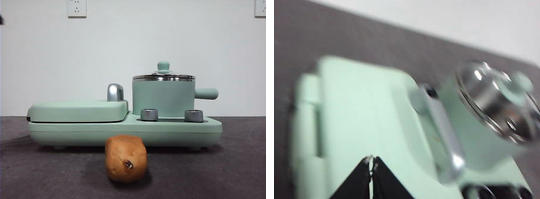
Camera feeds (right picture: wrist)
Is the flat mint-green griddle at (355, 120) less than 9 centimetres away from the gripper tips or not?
no
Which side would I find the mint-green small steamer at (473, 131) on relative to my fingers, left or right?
right
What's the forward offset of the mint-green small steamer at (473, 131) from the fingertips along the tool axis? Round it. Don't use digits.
twenty-two centimetres
